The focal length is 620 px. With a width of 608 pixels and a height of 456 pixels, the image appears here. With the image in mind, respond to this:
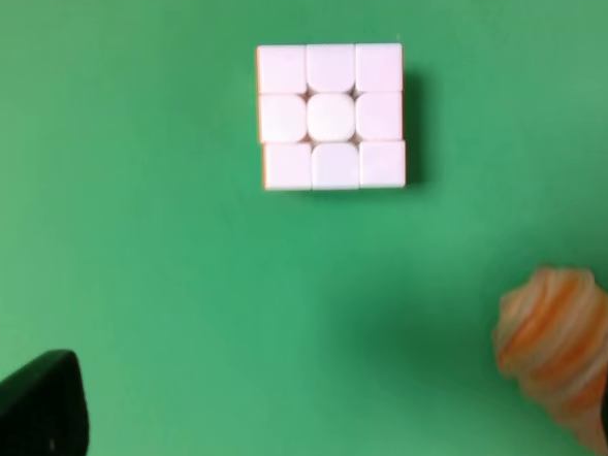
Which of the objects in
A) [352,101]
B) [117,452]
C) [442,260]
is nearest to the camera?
[117,452]

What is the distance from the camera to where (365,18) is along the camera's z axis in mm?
290

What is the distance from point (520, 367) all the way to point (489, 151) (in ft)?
0.33

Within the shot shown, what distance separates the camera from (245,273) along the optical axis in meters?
0.30

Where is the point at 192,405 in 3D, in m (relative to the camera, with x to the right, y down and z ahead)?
(-0.054, 0.087, 0.307)

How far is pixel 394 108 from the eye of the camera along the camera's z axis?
0.24 metres

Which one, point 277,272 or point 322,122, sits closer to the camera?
point 322,122

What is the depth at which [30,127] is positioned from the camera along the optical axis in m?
0.29

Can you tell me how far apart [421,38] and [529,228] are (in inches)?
4.12

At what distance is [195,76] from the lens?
29.0 centimetres

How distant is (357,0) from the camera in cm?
28.8

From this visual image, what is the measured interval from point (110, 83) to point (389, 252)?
5.94 inches

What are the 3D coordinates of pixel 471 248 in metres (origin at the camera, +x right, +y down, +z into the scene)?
(0.082, 0.010, 0.304)

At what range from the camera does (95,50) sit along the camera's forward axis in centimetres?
28.6

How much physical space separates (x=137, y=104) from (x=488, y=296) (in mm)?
190

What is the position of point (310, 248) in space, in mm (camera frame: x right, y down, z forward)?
(3, 10, 301)

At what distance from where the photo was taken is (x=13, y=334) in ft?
0.98

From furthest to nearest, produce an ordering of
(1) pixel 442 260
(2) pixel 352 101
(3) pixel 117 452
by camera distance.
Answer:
1. (1) pixel 442 260
2. (2) pixel 352 101
3. (3) pixel 117 452

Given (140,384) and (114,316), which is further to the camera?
(114,316)

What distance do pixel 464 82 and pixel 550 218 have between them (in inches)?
3.10

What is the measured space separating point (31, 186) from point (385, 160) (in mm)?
163

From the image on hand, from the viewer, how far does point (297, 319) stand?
0.998 ft

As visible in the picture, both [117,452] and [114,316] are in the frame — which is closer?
[117,452]
